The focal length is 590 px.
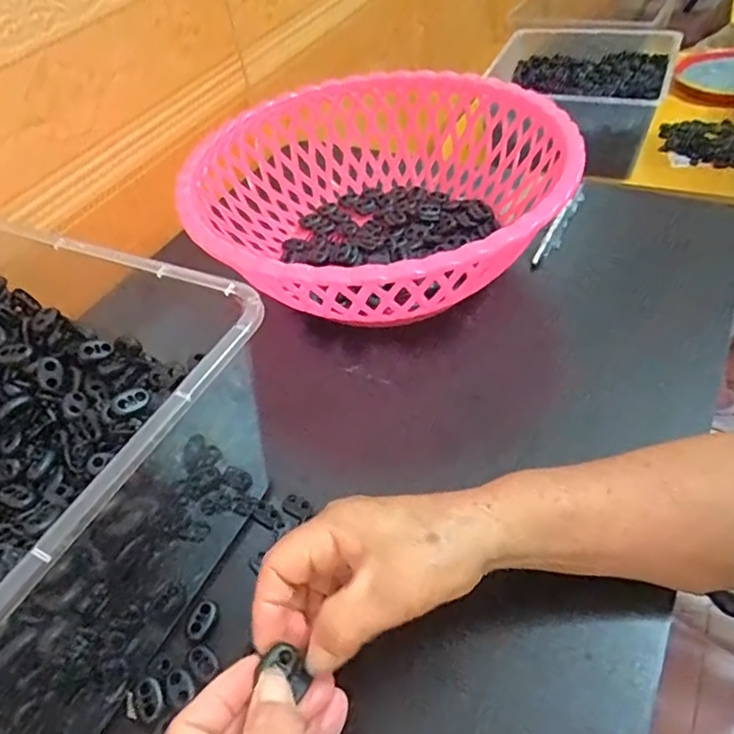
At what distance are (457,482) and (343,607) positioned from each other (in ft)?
3.858

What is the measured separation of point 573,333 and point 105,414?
1045 mm

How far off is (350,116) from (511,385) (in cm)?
84.7

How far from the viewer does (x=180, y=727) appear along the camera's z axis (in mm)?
236

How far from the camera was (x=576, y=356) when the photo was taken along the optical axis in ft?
4.026

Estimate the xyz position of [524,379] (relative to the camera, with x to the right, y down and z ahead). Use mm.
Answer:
(340, 26, 1285)

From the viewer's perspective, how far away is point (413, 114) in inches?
21.81

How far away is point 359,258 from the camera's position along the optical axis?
49.2cm

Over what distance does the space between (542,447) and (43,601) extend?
121.5cm

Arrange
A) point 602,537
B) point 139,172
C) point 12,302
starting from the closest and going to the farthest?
point 602,537, point 12,302, point 139,172

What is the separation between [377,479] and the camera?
1.392m

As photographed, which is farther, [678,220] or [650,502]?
[678,220]

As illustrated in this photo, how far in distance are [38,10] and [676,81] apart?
3.475 ft

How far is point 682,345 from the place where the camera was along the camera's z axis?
1.152 meters

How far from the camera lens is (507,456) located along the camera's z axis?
4.477ft

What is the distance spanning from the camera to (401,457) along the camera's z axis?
4.598 feet

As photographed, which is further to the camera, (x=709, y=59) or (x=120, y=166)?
(x=709, y=59)

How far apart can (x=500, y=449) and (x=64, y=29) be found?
3.761ft

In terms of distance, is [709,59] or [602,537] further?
[709,59]

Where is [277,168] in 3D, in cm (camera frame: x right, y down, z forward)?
(-8.4, -18.5, 55.5)

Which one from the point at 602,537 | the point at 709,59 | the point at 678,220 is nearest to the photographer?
the point at 602,537

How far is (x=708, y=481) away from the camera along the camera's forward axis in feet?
0.947

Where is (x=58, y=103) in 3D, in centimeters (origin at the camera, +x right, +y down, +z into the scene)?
(-24.2, -20.7, 46.6)
